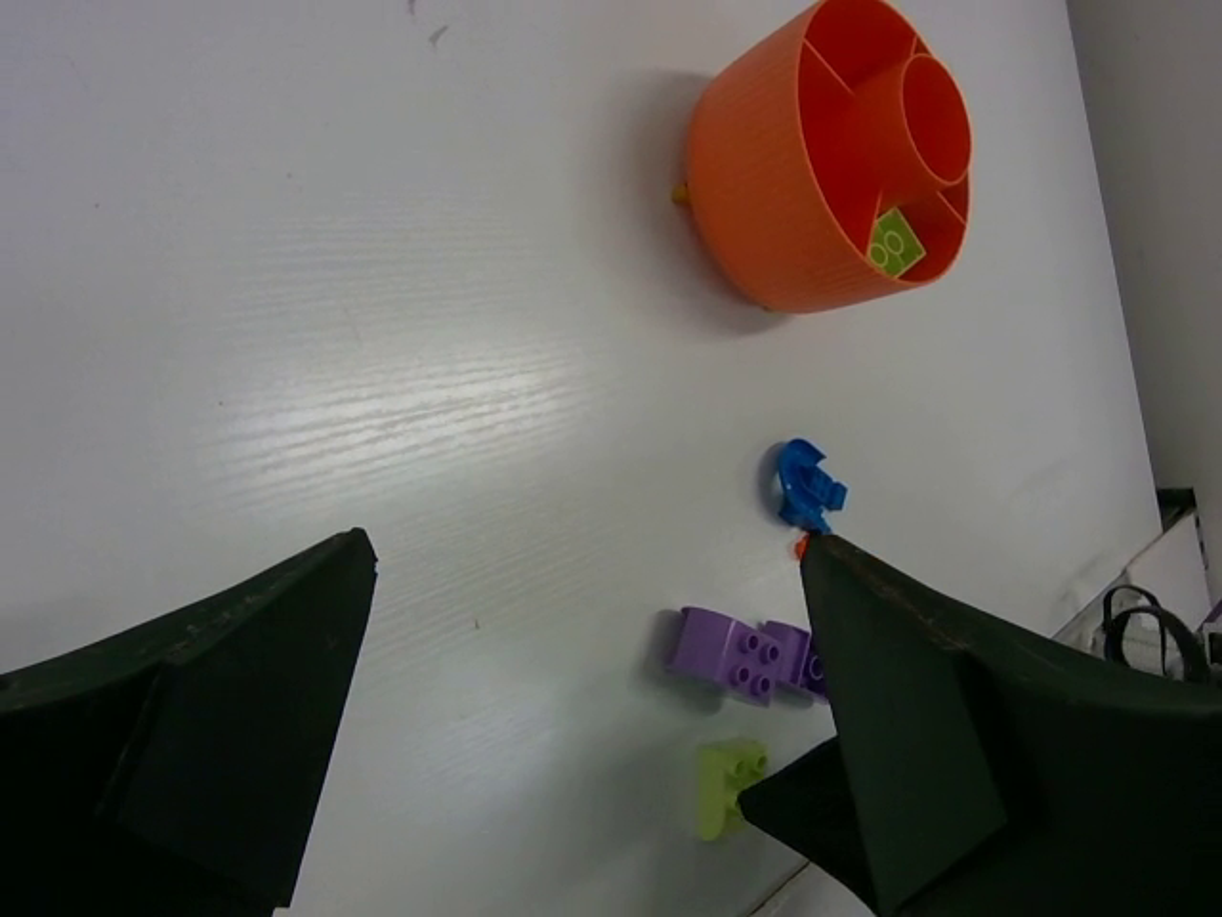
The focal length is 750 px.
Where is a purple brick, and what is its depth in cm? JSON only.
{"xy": [718, 650], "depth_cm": 35.4}
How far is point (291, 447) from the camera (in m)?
0.281
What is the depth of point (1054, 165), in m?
0.714
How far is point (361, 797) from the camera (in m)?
0.286
